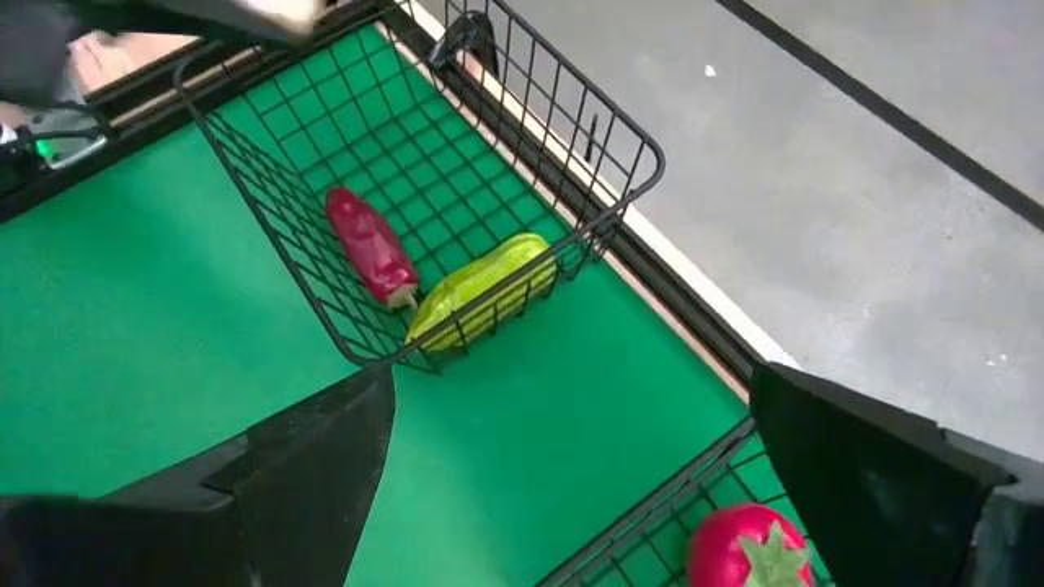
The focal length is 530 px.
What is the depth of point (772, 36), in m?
1.659
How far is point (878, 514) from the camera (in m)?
0.074
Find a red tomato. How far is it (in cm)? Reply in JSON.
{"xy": [747, 551], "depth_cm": 29.0}
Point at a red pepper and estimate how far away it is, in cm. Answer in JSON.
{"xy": [364, 230], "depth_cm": 41.8}
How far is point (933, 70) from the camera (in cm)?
157.8
